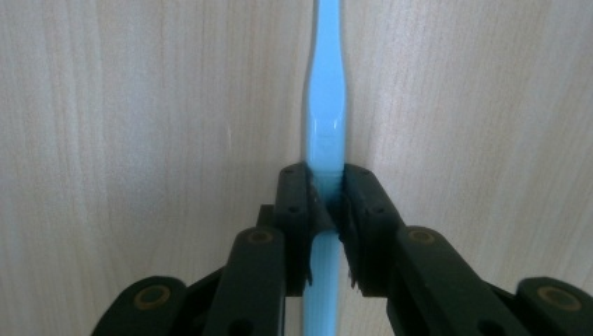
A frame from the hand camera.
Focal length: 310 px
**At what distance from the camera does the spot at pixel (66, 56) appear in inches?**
4.0 inches

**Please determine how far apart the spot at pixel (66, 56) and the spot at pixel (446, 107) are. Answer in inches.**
5.2 inches

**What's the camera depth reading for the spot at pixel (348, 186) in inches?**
3.5 inches

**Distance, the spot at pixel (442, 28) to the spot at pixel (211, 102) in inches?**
3.2 inches

